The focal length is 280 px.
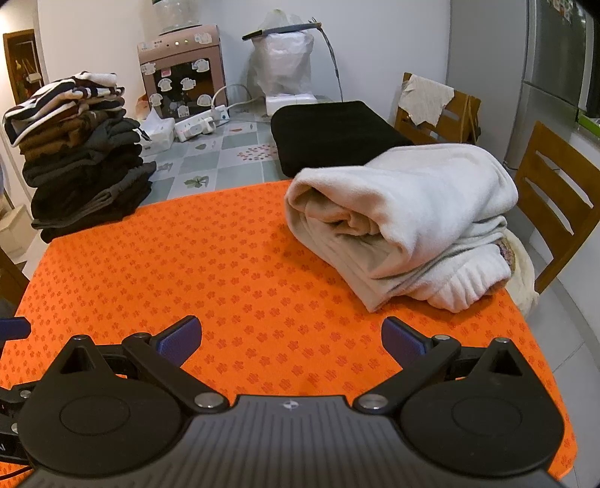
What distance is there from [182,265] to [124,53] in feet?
3.370

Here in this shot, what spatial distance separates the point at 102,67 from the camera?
755 mm

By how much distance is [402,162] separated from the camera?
0.398 meters

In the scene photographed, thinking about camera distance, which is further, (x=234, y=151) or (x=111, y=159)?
(x=234, y=151)

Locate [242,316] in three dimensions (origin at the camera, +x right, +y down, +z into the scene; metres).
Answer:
(-0.060, 0.076, 0.322)

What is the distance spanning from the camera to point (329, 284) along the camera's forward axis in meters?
0.351

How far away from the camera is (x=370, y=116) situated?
23.22 inches

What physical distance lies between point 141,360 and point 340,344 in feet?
0.831

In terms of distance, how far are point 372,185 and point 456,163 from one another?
18.4 centimetres

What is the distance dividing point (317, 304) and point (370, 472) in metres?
0.298

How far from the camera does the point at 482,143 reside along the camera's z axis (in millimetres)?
987

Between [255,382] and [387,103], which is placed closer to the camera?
[255,382]

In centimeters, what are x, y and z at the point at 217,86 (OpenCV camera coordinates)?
(-25.1, -54.9, 78.6)

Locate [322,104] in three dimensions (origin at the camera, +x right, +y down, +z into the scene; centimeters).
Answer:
(7.2, -36.7, 62.7)

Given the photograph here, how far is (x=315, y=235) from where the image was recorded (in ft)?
1.249

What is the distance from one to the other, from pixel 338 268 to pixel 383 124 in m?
0.396

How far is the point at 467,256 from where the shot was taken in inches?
10.86

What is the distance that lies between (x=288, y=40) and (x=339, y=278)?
660 millimetres

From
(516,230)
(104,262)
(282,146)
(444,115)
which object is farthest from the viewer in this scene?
(516,230)

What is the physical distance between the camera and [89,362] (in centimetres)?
6.4

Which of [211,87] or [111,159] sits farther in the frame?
[211,87]

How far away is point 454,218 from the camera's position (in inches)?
10.48

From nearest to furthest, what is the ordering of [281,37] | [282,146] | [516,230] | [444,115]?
[282,146] → [281,37] → [444,115] → [516,230]
